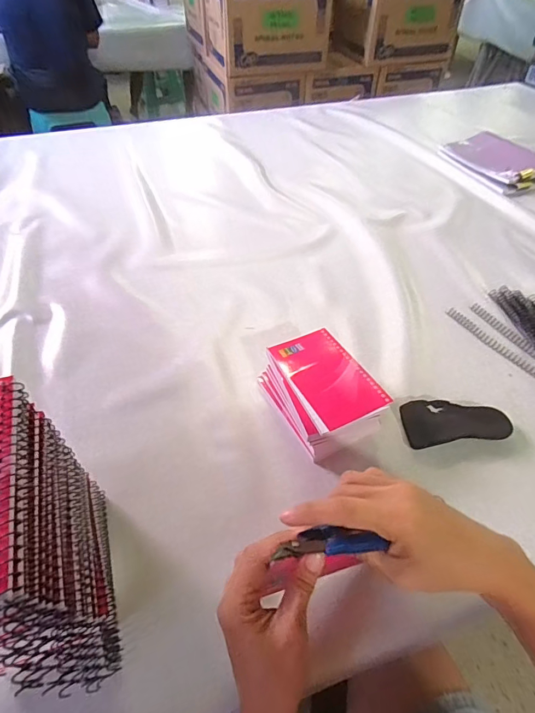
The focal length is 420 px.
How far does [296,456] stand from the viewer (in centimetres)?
46.3

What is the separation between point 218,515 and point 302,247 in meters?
0.492

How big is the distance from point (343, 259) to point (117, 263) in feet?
1.224

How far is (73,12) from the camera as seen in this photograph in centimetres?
160.5

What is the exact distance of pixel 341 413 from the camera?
42.7 cm

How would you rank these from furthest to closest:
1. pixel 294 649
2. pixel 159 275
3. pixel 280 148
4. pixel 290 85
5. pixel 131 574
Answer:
pixel 290 85
pixel 280 148
pixel 159 275
pixel 131 574
pixel 294 649

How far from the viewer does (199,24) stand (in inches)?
65.92

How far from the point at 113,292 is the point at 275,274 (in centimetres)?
25.6

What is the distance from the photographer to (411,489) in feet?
0.932

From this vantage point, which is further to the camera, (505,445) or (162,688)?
(505,445)

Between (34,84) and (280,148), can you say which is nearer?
(280,148)

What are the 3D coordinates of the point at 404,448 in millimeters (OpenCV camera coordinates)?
(150, 100, 464)

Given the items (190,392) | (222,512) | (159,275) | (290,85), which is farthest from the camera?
(290,85)

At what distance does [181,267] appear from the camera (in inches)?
27.64

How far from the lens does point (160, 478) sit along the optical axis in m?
0.450

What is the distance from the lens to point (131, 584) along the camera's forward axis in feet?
1.224

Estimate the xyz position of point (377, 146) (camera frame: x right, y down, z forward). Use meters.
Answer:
(0.259, -0.495, 0.997)

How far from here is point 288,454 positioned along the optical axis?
465 mm

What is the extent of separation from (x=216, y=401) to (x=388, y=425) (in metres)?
0.203

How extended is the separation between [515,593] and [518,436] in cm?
25.4

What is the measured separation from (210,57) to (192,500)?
5.944 ft

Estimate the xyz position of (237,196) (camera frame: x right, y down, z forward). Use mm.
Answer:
(-61, -324, 857)

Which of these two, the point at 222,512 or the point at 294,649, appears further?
the point at 222,512
